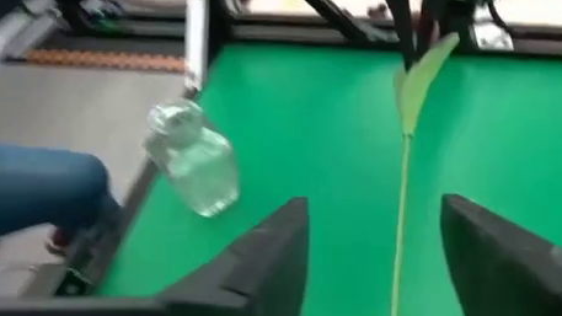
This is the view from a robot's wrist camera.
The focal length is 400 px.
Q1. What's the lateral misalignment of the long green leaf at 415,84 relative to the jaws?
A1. 5.0 cm to the right.

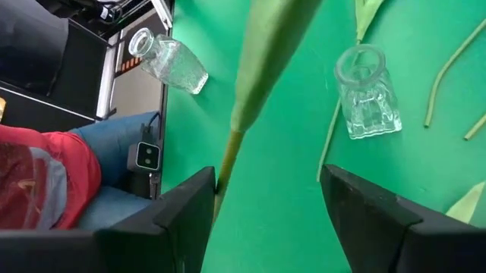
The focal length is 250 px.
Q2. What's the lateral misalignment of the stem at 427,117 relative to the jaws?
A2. 18.0 cm to the right.

